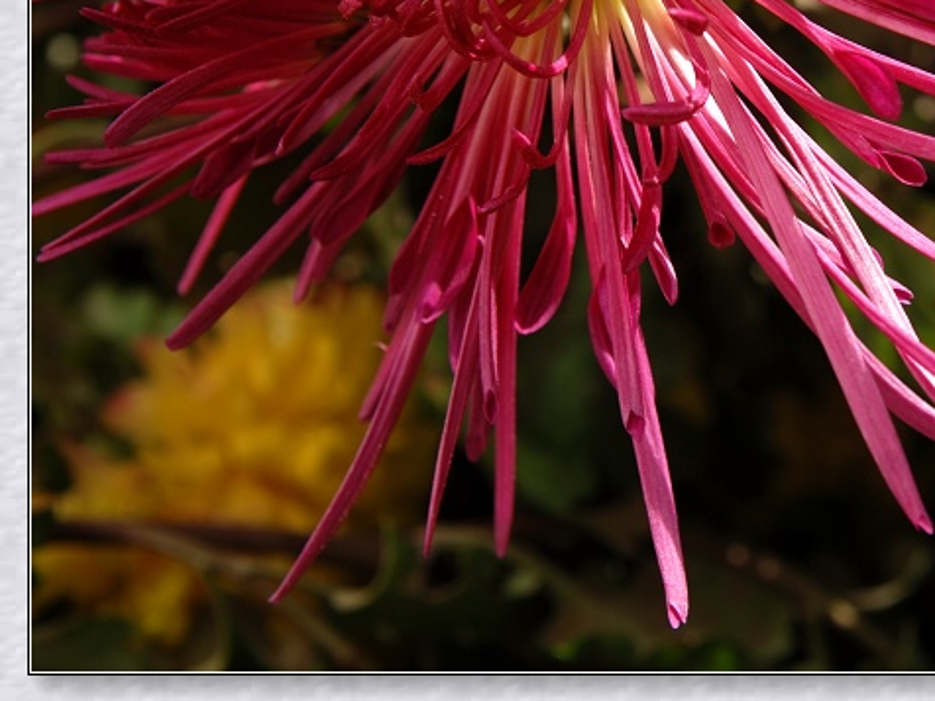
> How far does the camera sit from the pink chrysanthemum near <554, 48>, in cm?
24.7
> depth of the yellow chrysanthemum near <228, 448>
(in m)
0.315
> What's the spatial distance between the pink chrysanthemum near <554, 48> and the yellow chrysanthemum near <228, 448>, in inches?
3.9
